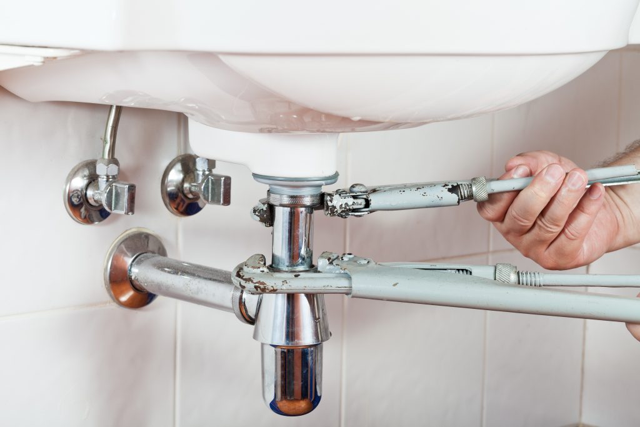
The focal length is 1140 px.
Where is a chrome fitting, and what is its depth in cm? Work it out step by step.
Pixel: (99, 182)
Edge pixels: (89, 223), (118, 107)
Size in the image = √((118 - 89)² + (223 - 107)²) = 120 px
Real size ≈ 13.2 cm
Distance from the camera = focal length · real size / size in the image = 1140 · 13.2 / 120 = 125.4 cm
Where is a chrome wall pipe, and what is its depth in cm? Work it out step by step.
Pixel: (169, 278)
Edge pixels: (105, 259), (258, 305)
Size in the image = √((258 - 105)² + (305 - 259)²) = 160 px
Real size ≈ 17.8 cm
Distance from the camera = focal length · real size / size in the image = 1140 · 17.8 / 160 = 126.8 cm
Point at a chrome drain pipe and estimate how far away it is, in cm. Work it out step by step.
Pixel: (292, 312)
Edge pixels: (292, 414), (294, 187)
Size in the image = √((294 - 292)² + (414 - 187)²) = 227 px
Real size ≈ 22.3 cm
Distance from the camera = focal length · real size / size in the image = 1140 · 22.3 / 227 = 112.0 cm
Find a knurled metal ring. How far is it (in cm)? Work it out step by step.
Pixel: (295, 199)
Edge pixels: (267, 199), (322, 200)
Size in the image = √((322 - 267)² + (200 - 199)²) = 55 px
Real size ≈ 5.3 cm
Distance from the camera = focal length · real size / size in the image = 1140 · 5.3 / 55 = 109.9 cm
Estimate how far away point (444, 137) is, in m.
1.62
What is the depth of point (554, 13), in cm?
92.0
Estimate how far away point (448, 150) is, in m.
1.63
